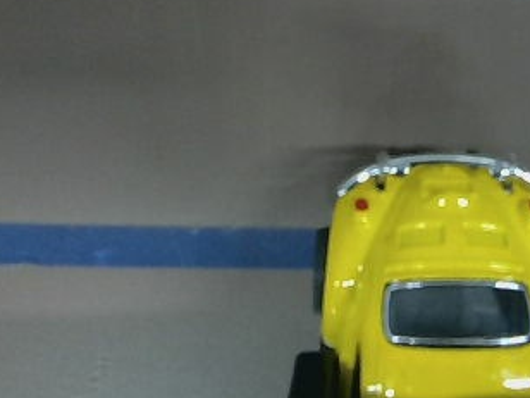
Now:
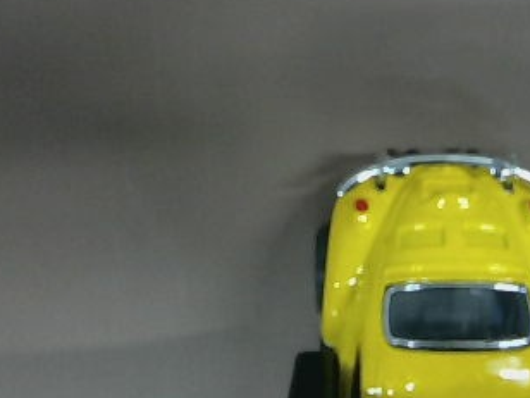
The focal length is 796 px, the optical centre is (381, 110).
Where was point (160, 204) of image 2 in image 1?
out of view
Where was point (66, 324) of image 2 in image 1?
[73, 80]
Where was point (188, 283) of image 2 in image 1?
[204, 44]
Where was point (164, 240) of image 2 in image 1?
out of view
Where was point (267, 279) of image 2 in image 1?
[287, 46]
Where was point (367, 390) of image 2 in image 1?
moved
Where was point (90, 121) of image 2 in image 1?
out of view
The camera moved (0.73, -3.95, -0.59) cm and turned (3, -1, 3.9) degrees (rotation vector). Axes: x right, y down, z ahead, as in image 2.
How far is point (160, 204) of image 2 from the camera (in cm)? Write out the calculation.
In image 1: out of view, so can't triangulate
Depth by eye ≈ 16.5 cm
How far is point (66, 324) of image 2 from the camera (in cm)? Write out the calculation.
In image 1: (73, 80)
Lens distortion: small
Corrected for the turn = (73, 80) rotated by (-3, 1, -3.9) degrees = (89, 142)
Shift in y = 142 − 324 = -182 px
Pixels from centre = 142 − 110 = 32 px
Depth = (focal length × move down − pixels from centre × move ahead) ÷ shift = (796 × (-3.95) − 32 × (-0.59)) ÷ (-182) = (-3144.2 − (-18.88)) ÷ (-182) = -3125.32 ÷ (-182) = 17.2 cm
